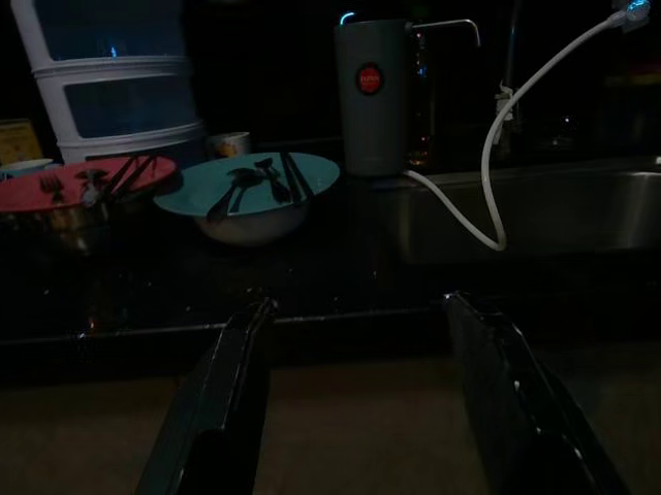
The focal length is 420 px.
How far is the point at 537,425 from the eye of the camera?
66 mm

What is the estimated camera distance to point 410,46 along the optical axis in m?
0.69

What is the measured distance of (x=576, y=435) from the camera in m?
0.06

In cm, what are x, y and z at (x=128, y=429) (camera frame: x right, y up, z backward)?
(-20.0, -18.0, -40.8)

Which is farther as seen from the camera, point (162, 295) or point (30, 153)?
point (30, 153)

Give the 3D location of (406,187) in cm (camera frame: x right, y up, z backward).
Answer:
(13.2, 10.6, -76.4)

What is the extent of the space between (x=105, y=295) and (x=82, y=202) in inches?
3.85

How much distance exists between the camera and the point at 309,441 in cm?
42.1

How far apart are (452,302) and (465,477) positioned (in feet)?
1.42

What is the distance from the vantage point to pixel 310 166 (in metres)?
0.56

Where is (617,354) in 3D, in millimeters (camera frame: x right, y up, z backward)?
(258, -99, -380)

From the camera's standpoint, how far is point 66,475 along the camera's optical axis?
0.43 m

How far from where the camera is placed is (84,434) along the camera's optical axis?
41.0 cm

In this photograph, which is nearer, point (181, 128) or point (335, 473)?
point (335, 473)

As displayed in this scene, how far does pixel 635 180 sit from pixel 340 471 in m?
0.71

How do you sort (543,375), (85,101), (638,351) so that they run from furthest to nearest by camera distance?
(85,101) → (638,351) → (543,375)

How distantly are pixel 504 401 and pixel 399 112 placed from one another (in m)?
0.68

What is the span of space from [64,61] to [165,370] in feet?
1.61

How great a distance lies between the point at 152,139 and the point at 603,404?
66.9 cm

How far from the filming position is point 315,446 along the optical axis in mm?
424

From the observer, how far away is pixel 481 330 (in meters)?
0.09

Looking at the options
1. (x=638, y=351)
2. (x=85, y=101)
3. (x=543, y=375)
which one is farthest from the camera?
(x=85, y=101)
